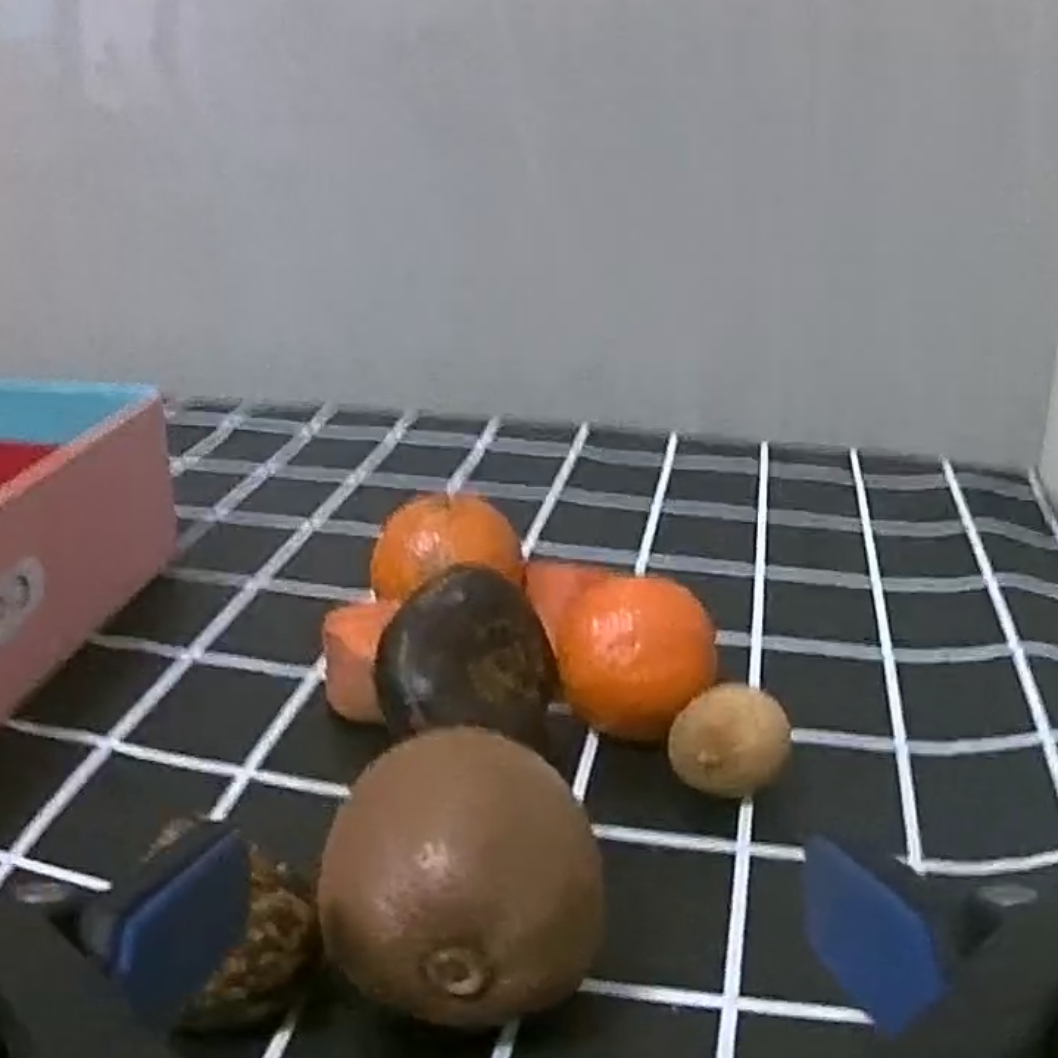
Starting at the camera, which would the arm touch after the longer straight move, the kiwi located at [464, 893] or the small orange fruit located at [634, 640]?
the small orange fruit
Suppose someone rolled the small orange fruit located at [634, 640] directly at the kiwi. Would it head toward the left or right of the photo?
left
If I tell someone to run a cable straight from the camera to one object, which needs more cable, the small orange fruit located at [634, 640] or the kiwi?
the small orange fruit
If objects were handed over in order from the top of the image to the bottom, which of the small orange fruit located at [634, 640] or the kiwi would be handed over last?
the kiwi
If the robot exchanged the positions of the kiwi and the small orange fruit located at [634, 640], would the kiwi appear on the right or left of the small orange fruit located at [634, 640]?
right
